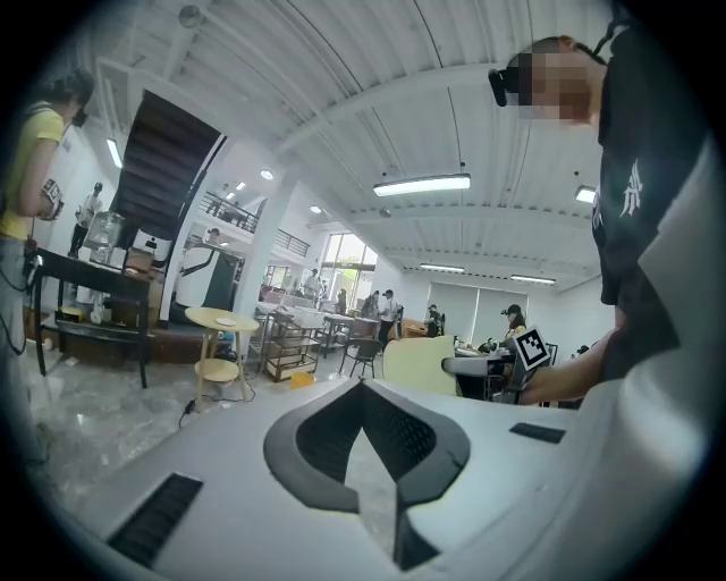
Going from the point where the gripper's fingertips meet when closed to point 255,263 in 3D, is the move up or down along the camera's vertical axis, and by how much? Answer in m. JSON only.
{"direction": "up", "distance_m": 0.375}

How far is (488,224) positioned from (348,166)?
8.059 feet

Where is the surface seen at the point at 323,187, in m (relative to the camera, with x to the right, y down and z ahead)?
(-0.647, -1.701, 2.546)

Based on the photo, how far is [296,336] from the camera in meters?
2.151

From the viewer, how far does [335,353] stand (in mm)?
3257

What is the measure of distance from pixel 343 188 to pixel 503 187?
7.694 ft

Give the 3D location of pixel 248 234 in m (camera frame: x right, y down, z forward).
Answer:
(-4.887, -2.422, 6.372)

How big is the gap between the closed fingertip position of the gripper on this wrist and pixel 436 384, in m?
0.224

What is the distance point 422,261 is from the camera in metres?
4.613

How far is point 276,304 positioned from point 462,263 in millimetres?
4361

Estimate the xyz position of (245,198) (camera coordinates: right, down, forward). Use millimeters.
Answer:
(-5498, -4350, 6536)

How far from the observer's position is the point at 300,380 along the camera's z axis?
4.791ft

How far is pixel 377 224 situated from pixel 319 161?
1808mm

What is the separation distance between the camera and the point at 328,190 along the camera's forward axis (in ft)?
8.650

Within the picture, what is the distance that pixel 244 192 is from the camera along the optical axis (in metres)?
6.324

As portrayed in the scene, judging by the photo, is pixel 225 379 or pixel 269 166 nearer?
pixel 225 379

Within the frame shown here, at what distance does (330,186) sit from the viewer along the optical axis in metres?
2.559

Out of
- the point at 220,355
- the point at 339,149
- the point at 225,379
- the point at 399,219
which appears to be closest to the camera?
the point at 225,379

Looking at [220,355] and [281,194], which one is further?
[281,194]

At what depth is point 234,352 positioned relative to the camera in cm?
150.5

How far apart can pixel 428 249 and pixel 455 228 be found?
4.068ft

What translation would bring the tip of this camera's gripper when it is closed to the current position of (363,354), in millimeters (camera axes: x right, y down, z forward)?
(-3, 781, 2047)

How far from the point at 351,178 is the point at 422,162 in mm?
1071

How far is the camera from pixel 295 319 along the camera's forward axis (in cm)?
201.4

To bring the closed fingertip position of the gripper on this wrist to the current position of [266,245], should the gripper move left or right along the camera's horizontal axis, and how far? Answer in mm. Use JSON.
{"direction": "left", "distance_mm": 1204}

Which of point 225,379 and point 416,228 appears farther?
point 416,228

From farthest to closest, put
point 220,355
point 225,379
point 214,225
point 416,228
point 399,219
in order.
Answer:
point 214,225
point 416,228
point 399,219
point 220,355
point 225,379
